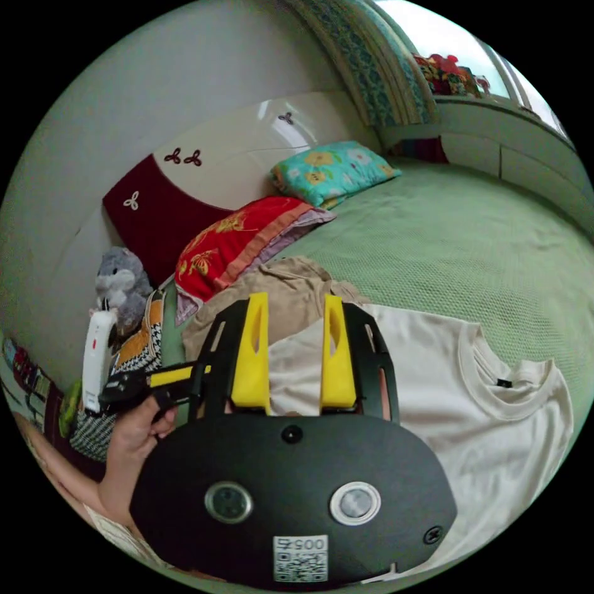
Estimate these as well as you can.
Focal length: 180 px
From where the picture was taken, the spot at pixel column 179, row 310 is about 21.3 inches away.
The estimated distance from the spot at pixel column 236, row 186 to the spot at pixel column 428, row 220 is 32.8 inches.
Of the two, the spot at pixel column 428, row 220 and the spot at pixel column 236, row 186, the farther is the spot at pixel column 236, row 186.
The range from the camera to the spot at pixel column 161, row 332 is 22.1 inches.
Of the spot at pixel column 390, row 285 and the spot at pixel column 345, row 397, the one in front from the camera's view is the spot at pixel column 345, row 397.
